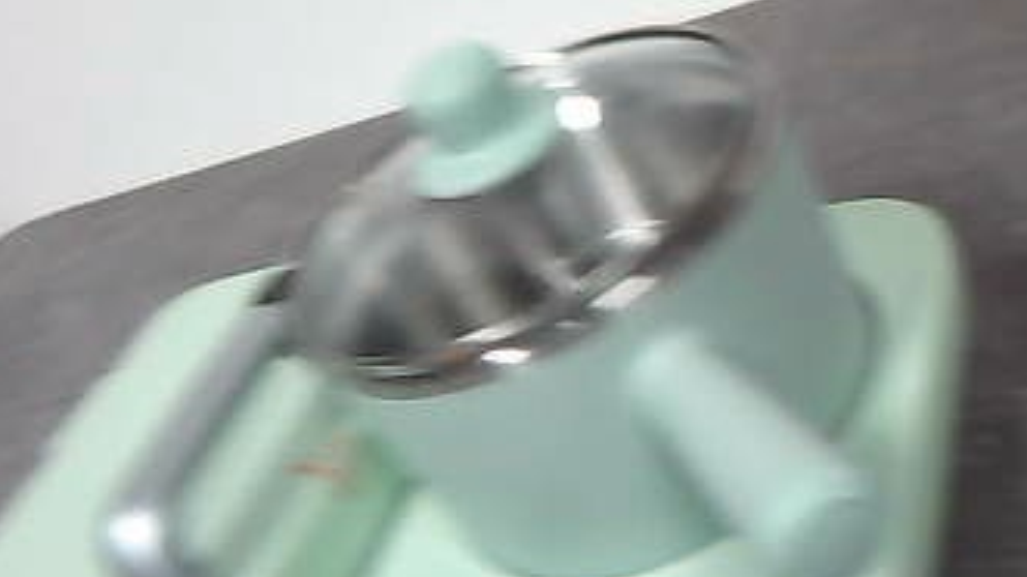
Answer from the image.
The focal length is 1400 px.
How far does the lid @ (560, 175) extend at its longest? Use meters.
0.149 m
